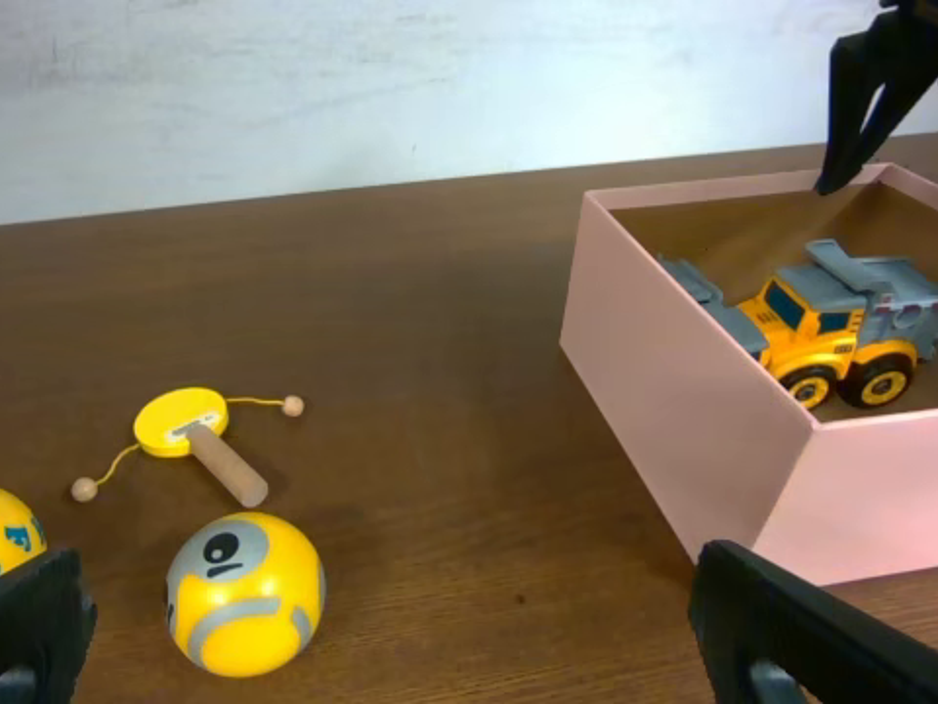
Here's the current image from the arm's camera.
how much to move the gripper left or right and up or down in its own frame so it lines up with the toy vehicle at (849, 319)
It's 225 millimetres to the right and 50 millimetres down in the gripper's frame.
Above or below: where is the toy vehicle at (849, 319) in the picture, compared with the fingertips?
The toy vehicle at (849, 319) appears above the fingertips in the picture.
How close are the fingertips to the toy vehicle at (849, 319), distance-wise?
About 318 millimetres straight-line.
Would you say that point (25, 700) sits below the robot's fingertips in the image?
Yes.
